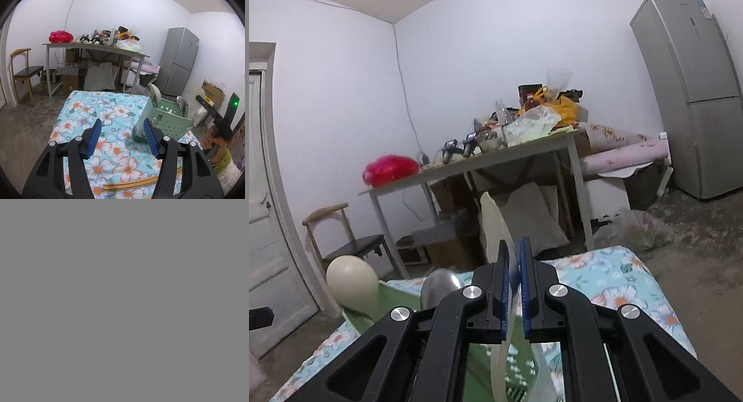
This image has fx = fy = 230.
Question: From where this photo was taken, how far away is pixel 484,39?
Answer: About 1.94 metres.

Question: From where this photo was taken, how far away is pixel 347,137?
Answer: About 1.61 metres.

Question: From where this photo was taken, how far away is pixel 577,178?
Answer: About 0.84 metres.

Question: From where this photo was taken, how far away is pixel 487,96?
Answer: About 2.09 metres.

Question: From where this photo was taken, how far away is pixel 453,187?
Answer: About 1.91 metres.

